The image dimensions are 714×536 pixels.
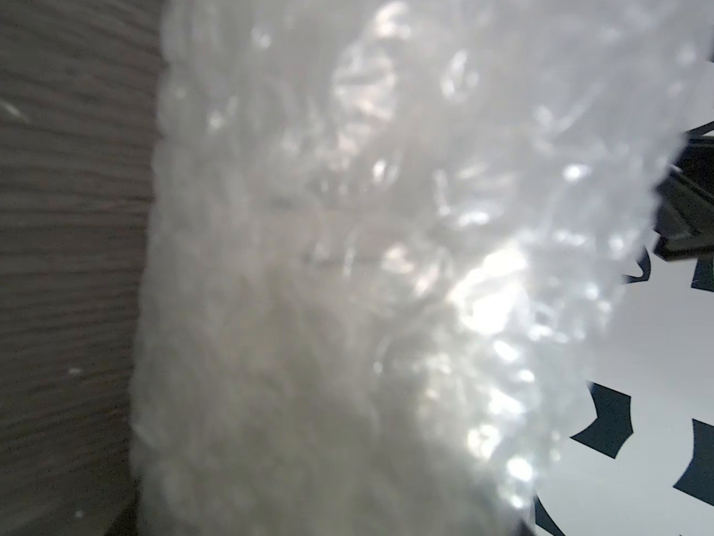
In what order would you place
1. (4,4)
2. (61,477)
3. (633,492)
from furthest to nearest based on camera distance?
(633,492) > (61,477) > (4,4)

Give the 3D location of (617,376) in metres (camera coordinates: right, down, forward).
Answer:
(0.384, 0.152, 0.614)

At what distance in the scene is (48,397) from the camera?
6.2cm

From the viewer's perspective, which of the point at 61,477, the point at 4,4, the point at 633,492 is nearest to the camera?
the point at 4,4

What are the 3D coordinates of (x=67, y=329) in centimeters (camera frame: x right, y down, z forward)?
(-5.5, 1.1, 6.2)

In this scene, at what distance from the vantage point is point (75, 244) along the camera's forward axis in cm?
5.9

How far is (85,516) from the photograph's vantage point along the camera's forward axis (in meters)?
0.075

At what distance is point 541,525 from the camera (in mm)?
658

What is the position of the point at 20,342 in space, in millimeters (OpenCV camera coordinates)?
(-59, 12, 56)

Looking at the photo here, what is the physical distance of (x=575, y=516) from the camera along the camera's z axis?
0.633m

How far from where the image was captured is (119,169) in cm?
6.2

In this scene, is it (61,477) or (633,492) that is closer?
(61,477)

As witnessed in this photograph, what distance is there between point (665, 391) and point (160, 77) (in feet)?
2.379

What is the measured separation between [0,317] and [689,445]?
756mm

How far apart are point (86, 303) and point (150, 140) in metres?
0.032

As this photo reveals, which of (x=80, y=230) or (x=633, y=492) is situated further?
(x=633, y=492)

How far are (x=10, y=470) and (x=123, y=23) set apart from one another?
0.079 meters

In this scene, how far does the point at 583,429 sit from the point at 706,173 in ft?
1.574

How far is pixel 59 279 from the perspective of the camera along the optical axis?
0.192ft

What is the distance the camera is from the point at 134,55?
0.061m

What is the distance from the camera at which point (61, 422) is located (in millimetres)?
66

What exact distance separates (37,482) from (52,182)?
56mm
